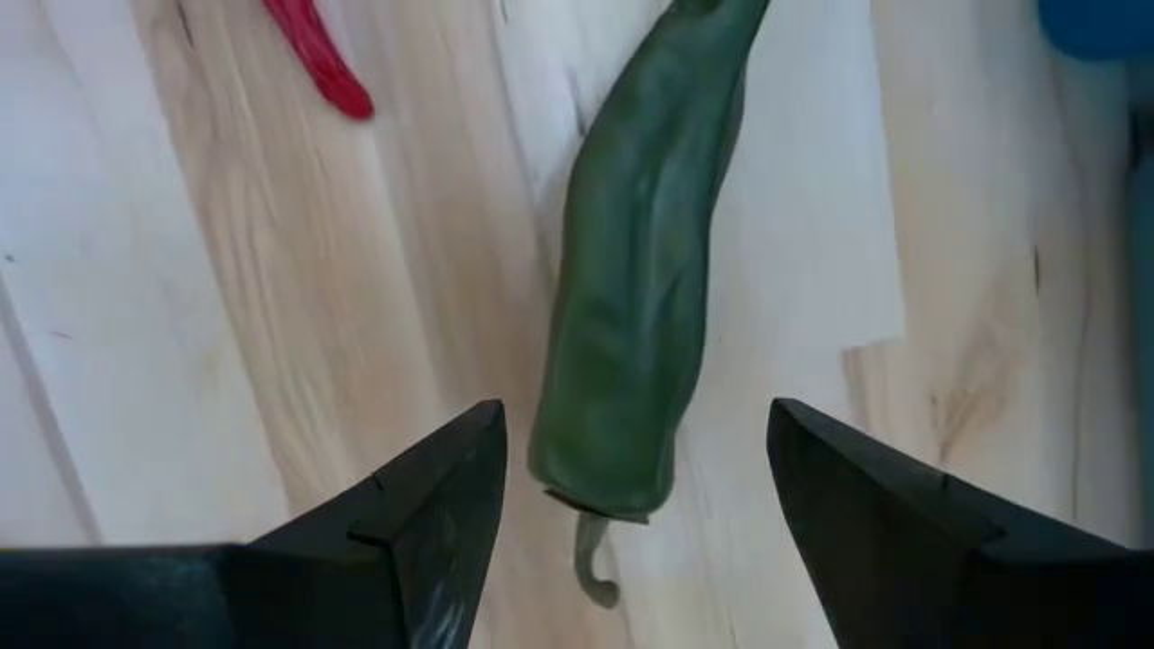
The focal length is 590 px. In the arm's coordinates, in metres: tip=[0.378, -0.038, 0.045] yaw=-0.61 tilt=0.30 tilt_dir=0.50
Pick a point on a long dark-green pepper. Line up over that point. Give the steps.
Long dark-green pepper: pixel (642, 309)
Spot straight below the gripper: (625, 410)
Gap right in the image: about 0.003 m
Gap up in the image: about 0.022 m
Image right, in the arm's axes = (cos(yaw), sin(yaw)) = (cos(-0.61), sin(-0.61)) = (0.820, -0.573)
Image up, in the arm's axes = (-sin(yaw), cos(yaw)) = (0.573, 0.820)
Move = gap right * image right + gap up * image up = 0.003 * (0.820, -0.573) + 0.022 * (0.573, 0.820) = (0.015, 0.016) m
Target = tip + move = (0.378, -0.038) + (0.015, 0.016) = (0.393, -0.022) m
Length of the move = sqrt(0.015^2 + 0.016^2) = 0.022 m
Already lined up (within 0.02 m)? 0.022 >= 0.02, so no
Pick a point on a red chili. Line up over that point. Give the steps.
Red chili: pixel (318, 53)
Spot straight below the gripper: (625, 410)
Gap right in the image: about -0.067 m
Gap up in the image: about 0.078 m
Image right, in the arm's axes = (cos(yaw), sin(yaw)) = (cos(-0.61), sin(-0.61)) = (0.820, -0.573)
Image up, in the arm's axes = (-sin(yaw), cos(yaw)) = (0.573, 0.820)
Move = gap right * image right + gap up * image up = -0.067 * (0.820, -0.573) + 0.078 * (0.573, 0.820) = (-0.010, 0.102) m
Target = tip + move = (0.378, -0.038) + (-0.010, 0.102) = (0.368, 0.064) m
Length of the move = sqrt((-0.010)^2 + 0.102^2) = 0.102 m
Already lined up (within 0.02 m)? 0.102 >= 0.02, so no
